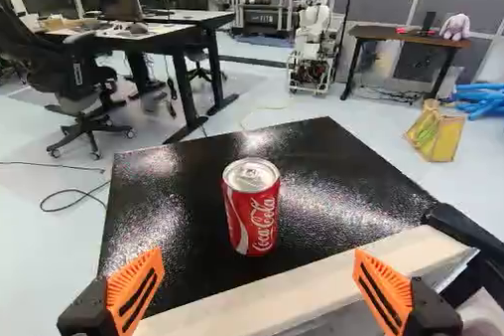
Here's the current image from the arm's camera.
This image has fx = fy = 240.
Order the red can and the fridge by distance to the camera: which is closest?
Answer: the red can
Measure the width of the red can from the image. Answer in mm.
Answer: 54mm
distance the fridge and the red can
Answer in mm.
Answer: 201mm
What's the end-to-end length of the red can (mm)?
Answer: 115mm
